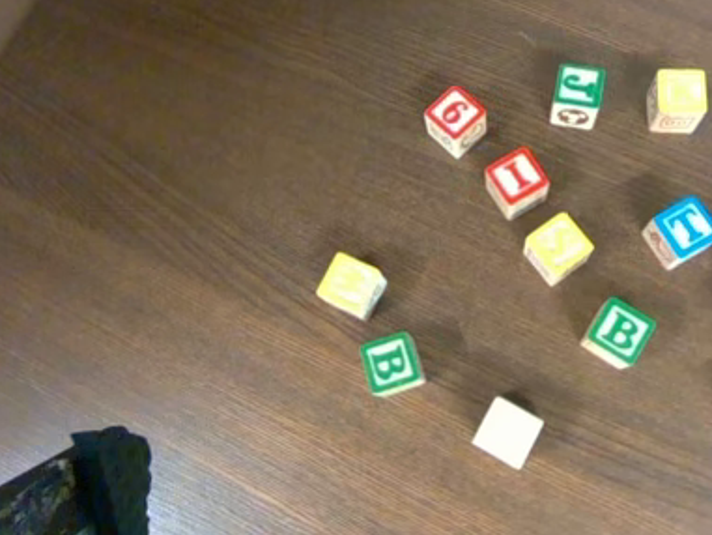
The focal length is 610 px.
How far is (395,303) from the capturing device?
399 millimetres

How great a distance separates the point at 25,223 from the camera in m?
0.478

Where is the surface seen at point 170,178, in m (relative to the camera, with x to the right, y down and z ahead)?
(-0.132, -0.065, 0.461)

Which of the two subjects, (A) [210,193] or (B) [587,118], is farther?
(A) [210,193]

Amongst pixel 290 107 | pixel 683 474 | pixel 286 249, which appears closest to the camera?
pixel 683 474

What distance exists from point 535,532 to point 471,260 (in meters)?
0.168

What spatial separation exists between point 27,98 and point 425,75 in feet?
1.027

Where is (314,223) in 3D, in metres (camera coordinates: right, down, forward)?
(-0.027, -0.031, 0.427)

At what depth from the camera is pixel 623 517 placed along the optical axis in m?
0.337

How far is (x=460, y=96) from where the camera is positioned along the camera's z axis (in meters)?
0.391

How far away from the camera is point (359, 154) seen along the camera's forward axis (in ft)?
1.420

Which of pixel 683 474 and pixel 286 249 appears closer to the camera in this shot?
pixel 683 474

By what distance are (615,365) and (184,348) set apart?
0.280m

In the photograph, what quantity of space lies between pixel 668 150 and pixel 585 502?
23.3 centimetres

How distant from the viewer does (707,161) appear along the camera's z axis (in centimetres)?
37.5

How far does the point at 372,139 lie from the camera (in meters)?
0.434

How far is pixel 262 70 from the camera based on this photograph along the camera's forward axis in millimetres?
469

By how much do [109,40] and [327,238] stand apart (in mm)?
253

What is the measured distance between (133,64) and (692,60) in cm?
42.1

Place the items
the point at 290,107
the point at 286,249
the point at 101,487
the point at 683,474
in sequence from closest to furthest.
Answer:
the point at 101,487 → the point at 683,474 → the point at 286,249 → the point at 290,107

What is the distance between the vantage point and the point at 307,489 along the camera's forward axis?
0.383 meters

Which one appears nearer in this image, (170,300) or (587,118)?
(587,118)

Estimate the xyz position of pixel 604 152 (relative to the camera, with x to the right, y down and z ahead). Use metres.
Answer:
(0.169, -0.078, 0.392)
